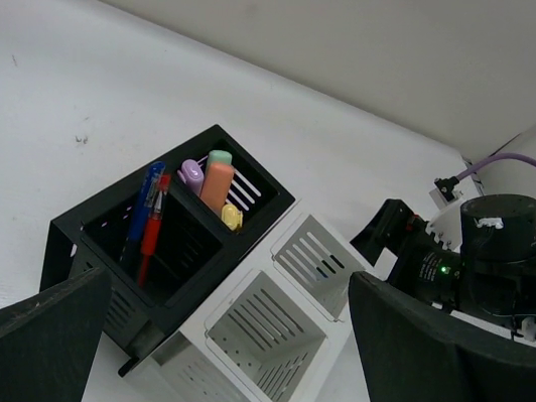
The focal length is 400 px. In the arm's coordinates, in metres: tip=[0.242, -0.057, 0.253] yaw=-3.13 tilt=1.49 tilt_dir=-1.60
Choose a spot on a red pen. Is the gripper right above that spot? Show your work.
Red pen: at (148, 246)
Spot straight below the gripper: (103, 398)
Gap right in the picture: about -0.002 m
Gap up in the picture: about 0.096 m
Picture right, in the arm's axes = (cos(yaw), sin(yaw)) = (cos(-3.13), sin(-3.13)) = (-1.000, -0.012)
Picture up, in the arm's axes = (-sin(yaw), cos(yaw)) = (0.012, -1.000)
Move = gap right * picture right + gap up * picture up = -0.002 * (-1.000, -0.012) + 0.096 * (0.012, -1.000) = (0.003, -0.096) m
Goal = tip + move = (0.242, -0.057) + (0.003, -0.096) = (0.245, -0.153) m
Distance to move = sqrt(0.003^2 + (-0.096)^2) = 0.096 m
Lined up (within 0.02 m)? 0.096 >= 0.02, so no
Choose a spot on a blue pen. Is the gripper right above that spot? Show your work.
Blue pen: at (141, 210)
Spot straight below the gripper: (103, 398)
Gap right in the picture: about -0.016 m, after correcting for the viewing angle (in raw pixels, the point is right of the landing spot)
Gap up in the picture: about 0.111 m
Picture right, in the arm's axes = (cos(yaw), sin(yaw)) = (cos(-3.13), sin(-3.13)) = (-1.000, -0.012)
Picture up, in the arm's axes = (-sin(yaw), cos(yaw)) = (0.012, -1.000)
Move = gap right * picture right + gap up * picture up = -0.016 * (-1.000, -0.012) + 0.111 * (0.012, -1.000) = (0.017, -0.111) m
Goal = tip + move = (0.242, -0.057) + (0.017, -0.111) = (0.259, -0.168) m
Distance to move = sqrt(0.017^2 + (-0.111)^2) = 0.112 m
Lined up (within 0.02 m)? 0.112 >= 0.02, so no
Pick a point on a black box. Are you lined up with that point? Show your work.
Black box: at (199, 251)
Spot straight below the gripper: (103, 398)
Gap right in the picture: about 0.040 m
Gap up in the picture: about 0.101 m
Picture right, in the arm's axes = (cos(yaw), sin(yaw)) = (cos(-3.13), sin(-3.13)) = (-1.000, -0.012)
Picture up, in the arm's axes = (-sin(yaw), cos(yaw)) = (0.012, -1.000)
Move = gap right * picture right + gap up * picture up = 0.040 * (-1.000, -0.012) + 0.101 * (0.012, -1.000) = (-0.039, -0.101) m
Goal = tip + move = (0.242, -0.057) + (-0.039, -0.101) = (0.203, -0.158) m
Distance to move = sqrt((-0.039)^2 + (-0.101)^2) = 0.108 m
Lined up (within 0.02 m)? 0.108 >= 0.02, so no
